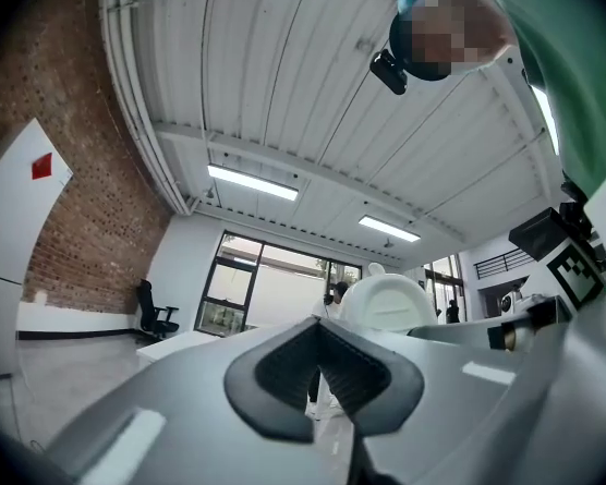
The point at <229, 117> further away than the point at <279, 199>? Write 1 for yes and 0 for no. -> 0
How far from the camera would you say the point at <362, 190> is? (Unit: feet) Just the number. -> 6.6
What's the as-the-crow-flies distance from the point at <340, 219> to the point at <229, 117>? (Unit: feet) Just the number. -> 7.7
How far back is the point at <340, 219> relative to the point at <270, 170>, as seen by the camera? (Unit: feet) Just the number. -> 2.7
Would the point at <302, 305> be more than 5 feet from the camera in this shot? Write 1 for yes and 0 for no. -> 1
Find the depth of the point at <217, 218>. (Unit: feet) Just the number. -> 11.0
